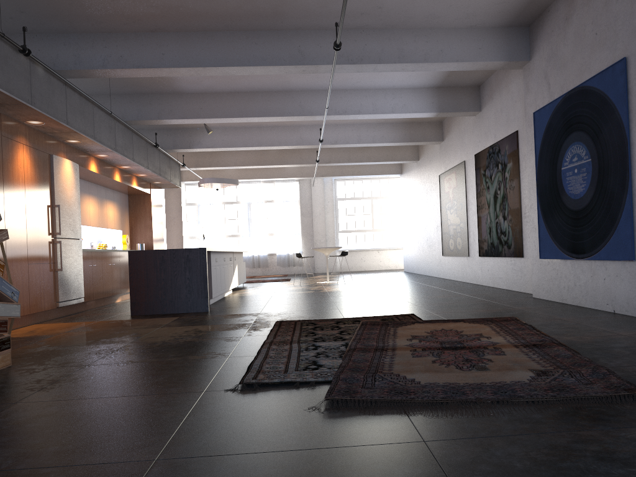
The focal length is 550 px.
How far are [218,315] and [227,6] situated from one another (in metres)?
4.04

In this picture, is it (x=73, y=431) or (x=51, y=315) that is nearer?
(x=73, y=431)

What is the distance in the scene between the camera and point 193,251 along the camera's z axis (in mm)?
8216

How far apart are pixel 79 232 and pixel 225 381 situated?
654 centimetres

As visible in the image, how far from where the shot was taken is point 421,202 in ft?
54.5

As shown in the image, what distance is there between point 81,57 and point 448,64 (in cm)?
515

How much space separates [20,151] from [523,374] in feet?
22.9

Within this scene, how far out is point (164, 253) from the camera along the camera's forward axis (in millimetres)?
8180

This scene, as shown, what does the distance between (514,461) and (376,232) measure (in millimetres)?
20542

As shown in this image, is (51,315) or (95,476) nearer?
(95,476)

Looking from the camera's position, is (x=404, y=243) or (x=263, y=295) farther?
(x=404, y=243)

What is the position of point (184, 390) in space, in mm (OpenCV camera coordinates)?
(-961, 859, 3377)

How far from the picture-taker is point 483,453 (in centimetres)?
214

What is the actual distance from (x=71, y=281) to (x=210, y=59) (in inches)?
159

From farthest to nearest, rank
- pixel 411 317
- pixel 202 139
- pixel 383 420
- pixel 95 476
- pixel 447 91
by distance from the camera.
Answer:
pixel 202 139 > pixel 447 91 > pixel 411 317 > pixel 383 420 > pixel 95 476

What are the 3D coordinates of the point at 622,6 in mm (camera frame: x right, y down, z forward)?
(2924, -2544, 5735)

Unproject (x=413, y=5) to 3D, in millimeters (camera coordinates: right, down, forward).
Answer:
(931, -3185, 7142)

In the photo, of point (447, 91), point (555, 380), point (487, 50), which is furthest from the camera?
point (447, 91)

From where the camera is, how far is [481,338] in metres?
4.58

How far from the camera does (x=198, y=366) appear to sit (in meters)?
4.09

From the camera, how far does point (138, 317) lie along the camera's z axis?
25.6 ft

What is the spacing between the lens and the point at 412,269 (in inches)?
727

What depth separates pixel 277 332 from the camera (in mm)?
5585
